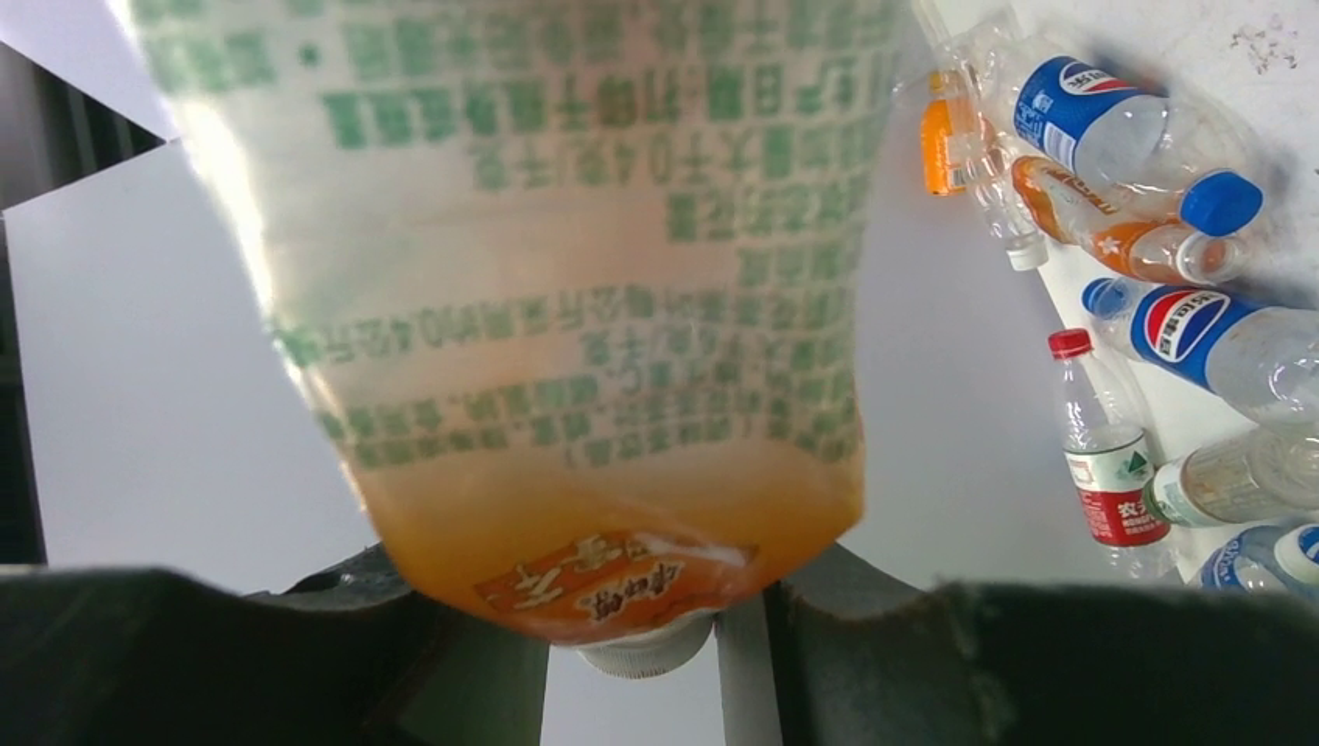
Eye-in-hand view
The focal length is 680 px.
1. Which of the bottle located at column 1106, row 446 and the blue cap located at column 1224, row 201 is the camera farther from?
The bottle is deeper.
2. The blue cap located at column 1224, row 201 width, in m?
0.035 meters or so.
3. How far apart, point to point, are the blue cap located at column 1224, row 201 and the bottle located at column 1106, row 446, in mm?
roughly 285 millimeters
